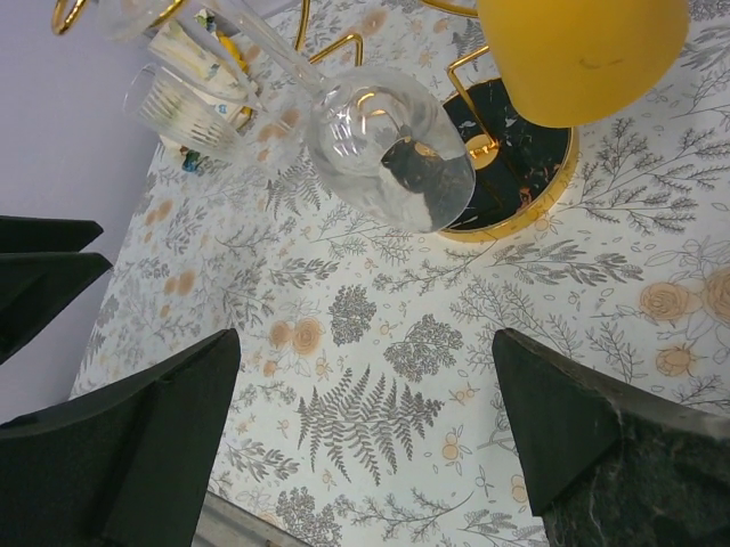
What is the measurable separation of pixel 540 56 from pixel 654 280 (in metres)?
0.198

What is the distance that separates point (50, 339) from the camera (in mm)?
756

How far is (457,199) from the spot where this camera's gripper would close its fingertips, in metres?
0.125

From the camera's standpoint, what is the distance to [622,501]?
7.4 cm

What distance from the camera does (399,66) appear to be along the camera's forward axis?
0.517 meters

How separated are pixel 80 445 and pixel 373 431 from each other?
34.2cm

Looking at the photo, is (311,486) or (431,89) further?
(431,89)

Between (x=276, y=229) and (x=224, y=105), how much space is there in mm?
241

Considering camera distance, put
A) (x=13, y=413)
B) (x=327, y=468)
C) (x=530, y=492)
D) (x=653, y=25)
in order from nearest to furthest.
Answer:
(x=530, y=492)
(x=653, y=25)
(x=327, y=468)
(x=13, y=413)

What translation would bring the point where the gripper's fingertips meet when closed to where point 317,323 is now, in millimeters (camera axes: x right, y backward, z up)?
(-53, -316, -28)

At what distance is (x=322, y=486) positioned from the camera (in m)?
0.401

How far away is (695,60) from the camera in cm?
32.9

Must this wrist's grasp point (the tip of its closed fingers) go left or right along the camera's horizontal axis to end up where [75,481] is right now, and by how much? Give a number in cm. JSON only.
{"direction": "left", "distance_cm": 4.3}

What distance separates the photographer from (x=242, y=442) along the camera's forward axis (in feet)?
1.556

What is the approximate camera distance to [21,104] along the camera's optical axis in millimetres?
717

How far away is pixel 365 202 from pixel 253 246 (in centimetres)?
37.2

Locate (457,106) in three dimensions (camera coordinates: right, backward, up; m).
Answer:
(0.084, -0.421, 0.163)

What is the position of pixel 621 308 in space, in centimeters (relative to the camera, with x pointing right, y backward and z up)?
(17.5, -30.7, -2.1)

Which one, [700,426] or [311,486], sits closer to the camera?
[700,426]

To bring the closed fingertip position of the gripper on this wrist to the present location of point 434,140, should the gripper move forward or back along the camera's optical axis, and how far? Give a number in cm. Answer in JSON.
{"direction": "forward", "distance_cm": 6.5}

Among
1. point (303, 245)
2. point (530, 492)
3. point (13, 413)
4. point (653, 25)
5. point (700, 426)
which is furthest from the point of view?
point (13, 413)

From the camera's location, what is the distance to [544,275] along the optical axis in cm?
34.5

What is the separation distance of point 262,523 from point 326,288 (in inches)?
9.33

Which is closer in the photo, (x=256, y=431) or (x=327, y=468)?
(x=327, y=468)

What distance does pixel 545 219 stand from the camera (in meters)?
0.359

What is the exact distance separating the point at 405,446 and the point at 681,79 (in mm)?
355

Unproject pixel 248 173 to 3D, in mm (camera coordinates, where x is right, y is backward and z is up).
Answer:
(-171, -629, 148)
